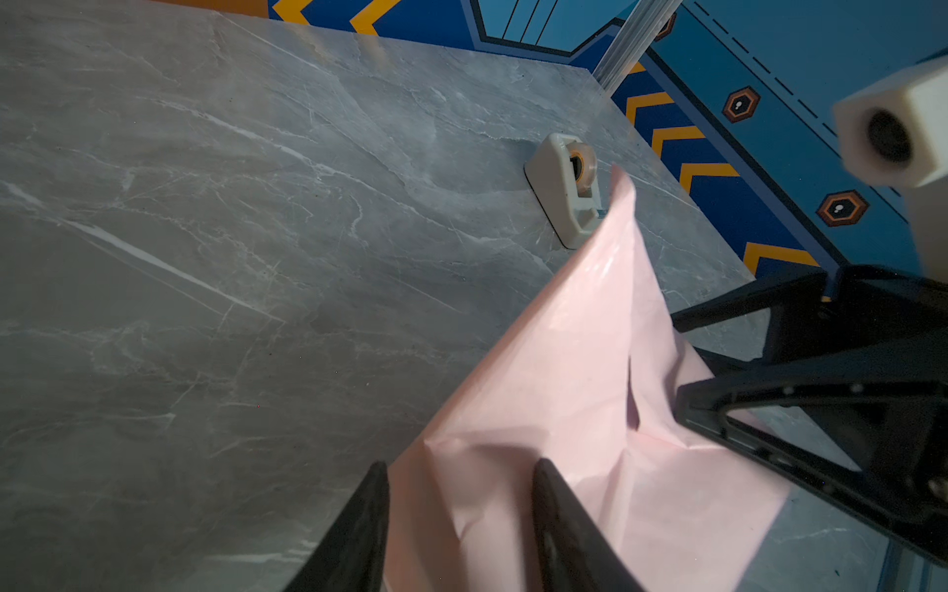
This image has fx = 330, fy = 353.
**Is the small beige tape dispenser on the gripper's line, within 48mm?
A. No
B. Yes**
A

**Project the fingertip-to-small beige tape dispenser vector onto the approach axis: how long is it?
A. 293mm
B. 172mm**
A

